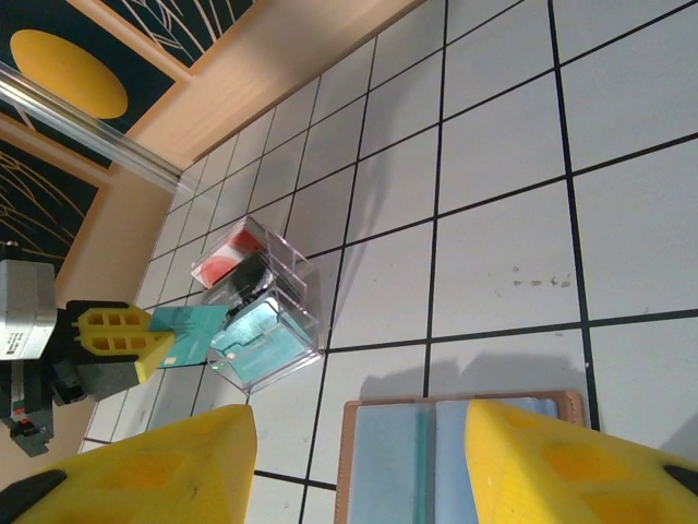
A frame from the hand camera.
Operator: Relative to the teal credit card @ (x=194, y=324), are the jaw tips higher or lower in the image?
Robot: lower
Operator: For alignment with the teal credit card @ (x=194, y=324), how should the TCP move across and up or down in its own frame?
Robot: left by 11.8 centimetres; down by 11.0 centimetres
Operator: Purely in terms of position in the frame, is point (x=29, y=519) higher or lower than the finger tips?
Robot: lower
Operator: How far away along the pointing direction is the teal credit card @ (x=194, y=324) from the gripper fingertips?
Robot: 20.0 centimetres
